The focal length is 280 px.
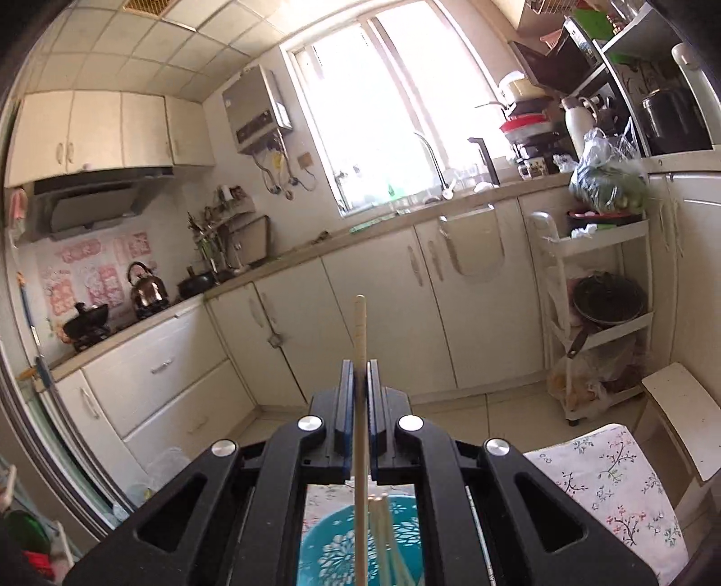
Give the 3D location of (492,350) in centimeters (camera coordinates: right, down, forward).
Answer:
(49.8, 18.1, 96.7)

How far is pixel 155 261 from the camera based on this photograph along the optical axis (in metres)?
1.483

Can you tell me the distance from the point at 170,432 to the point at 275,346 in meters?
0.675

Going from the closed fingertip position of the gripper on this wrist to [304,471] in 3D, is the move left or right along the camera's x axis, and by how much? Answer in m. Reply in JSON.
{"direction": "left", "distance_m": 0.017}

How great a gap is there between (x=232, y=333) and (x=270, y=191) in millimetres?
902

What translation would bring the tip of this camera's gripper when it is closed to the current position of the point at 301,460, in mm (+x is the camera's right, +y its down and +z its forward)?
(-18, 8, -62)

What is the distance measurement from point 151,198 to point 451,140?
184.1cm

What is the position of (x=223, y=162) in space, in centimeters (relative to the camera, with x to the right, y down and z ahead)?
(-96.8, -97.9, 159.7)

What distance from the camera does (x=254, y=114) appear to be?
125.5 cm

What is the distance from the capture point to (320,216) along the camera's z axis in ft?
5.149

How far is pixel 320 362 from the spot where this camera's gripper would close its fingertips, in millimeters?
1141

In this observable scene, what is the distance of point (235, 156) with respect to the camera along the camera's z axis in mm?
1555

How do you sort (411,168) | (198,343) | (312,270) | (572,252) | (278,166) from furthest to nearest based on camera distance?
1. (278,166)
2. (411,168)
3. (198,343)
4. (312,270)
5. (572,252)

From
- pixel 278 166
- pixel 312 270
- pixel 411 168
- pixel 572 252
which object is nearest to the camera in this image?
pixel 572 252

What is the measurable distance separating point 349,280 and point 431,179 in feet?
2.543

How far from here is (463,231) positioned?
752 millimetres

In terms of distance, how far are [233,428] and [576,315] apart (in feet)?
5.305

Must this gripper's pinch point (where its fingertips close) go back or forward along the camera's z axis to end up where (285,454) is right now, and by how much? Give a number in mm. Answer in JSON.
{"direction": "back", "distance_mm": 64}

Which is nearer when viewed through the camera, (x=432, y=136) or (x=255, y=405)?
(x=432, y=136)

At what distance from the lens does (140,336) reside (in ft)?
3.027

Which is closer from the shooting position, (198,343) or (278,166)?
(198,343)

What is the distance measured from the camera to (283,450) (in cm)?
6.7

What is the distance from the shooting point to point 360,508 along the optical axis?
9.3 centimetres

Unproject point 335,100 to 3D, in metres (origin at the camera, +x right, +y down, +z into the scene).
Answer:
(-0.158, -1.238, 1.368)

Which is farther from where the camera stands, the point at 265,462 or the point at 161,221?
the point at 161,221

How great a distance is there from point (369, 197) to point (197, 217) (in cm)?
127.4

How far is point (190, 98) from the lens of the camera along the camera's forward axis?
1.339 meters
